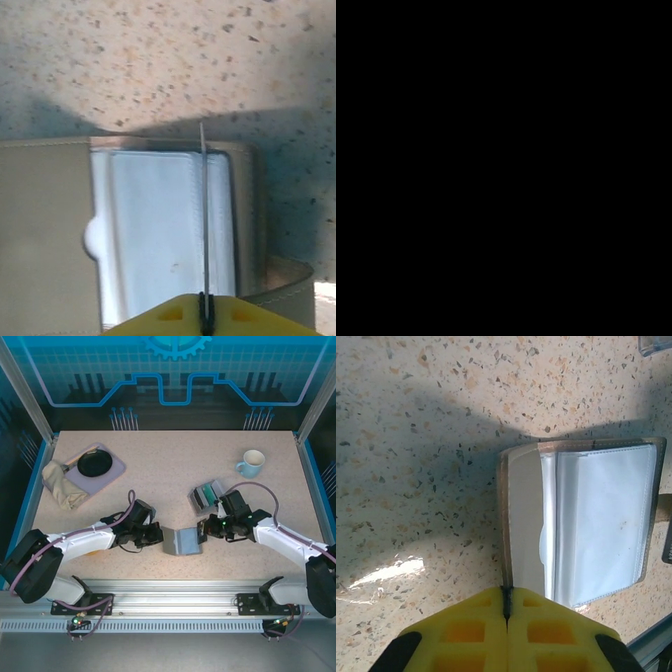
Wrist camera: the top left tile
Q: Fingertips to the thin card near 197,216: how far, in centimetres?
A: The gap is 5.8 cm.
